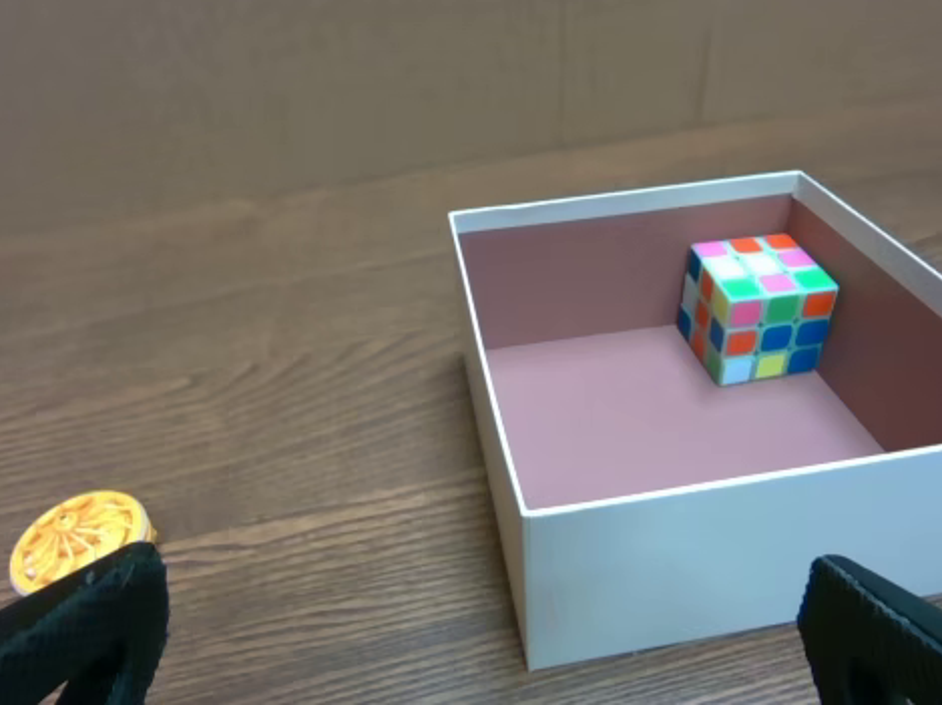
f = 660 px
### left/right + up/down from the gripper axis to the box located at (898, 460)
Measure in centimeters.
12.1 cm right, 4.1 cm down.

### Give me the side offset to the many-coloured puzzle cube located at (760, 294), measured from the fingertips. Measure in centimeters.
13.3 cm right.

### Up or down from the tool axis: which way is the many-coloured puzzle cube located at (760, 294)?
Down.

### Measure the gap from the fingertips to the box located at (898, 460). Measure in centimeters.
15.4 cm.

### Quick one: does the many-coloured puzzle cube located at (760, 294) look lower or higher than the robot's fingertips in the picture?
Higher.

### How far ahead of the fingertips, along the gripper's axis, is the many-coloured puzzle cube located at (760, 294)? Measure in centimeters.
22.4 cm.

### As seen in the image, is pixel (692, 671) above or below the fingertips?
Below.

